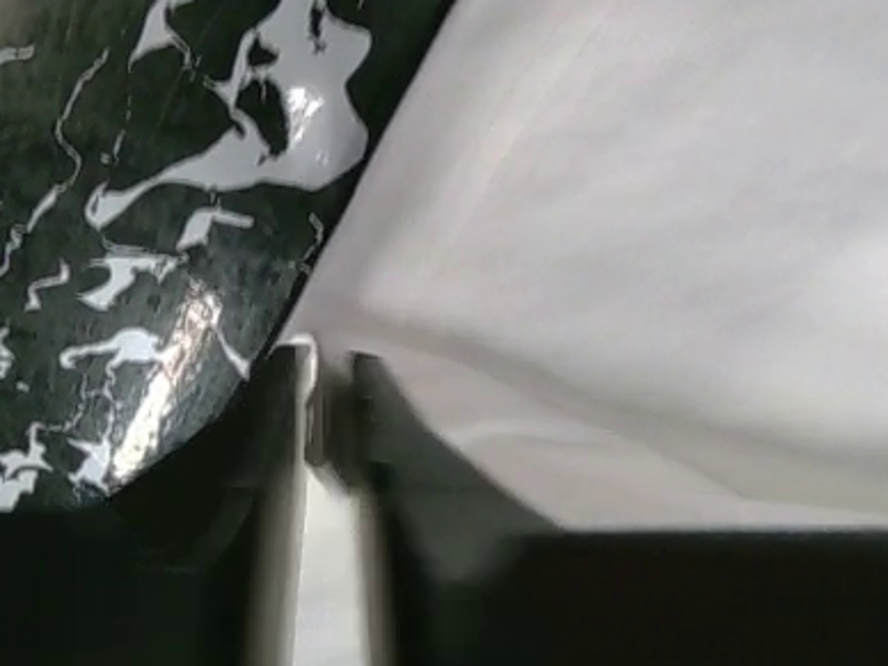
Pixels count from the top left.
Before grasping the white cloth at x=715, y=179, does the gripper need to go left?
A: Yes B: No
B: No

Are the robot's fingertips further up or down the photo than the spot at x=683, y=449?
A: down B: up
B: up

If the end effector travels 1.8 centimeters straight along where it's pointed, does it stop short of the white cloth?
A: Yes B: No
A: Yes

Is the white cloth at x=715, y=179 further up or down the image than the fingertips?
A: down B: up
B: up

